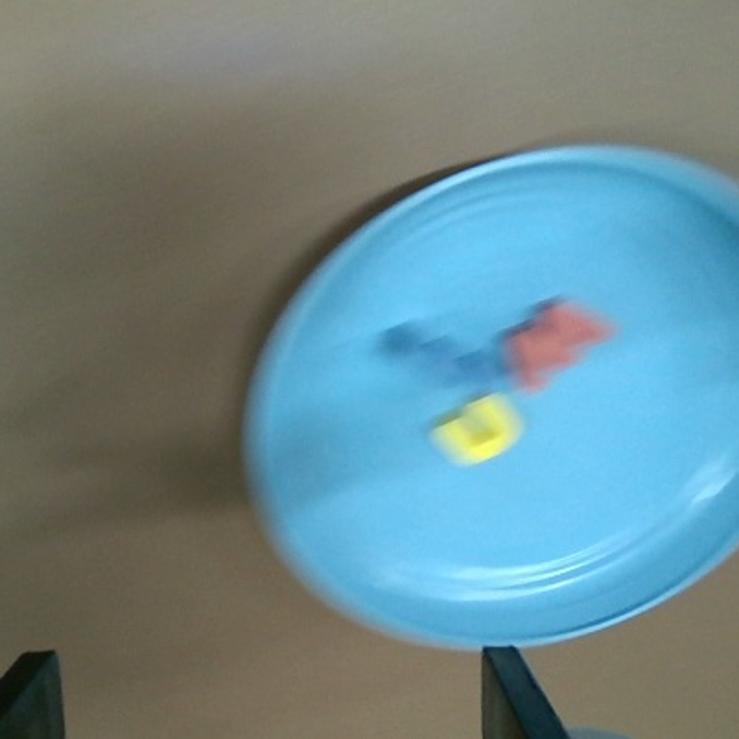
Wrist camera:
Input: gripper-frame offset to the blue plate at (540, 395) in mm? Roughly is fine. Positive means right and up and forward.
Output: (94, 49, 107)
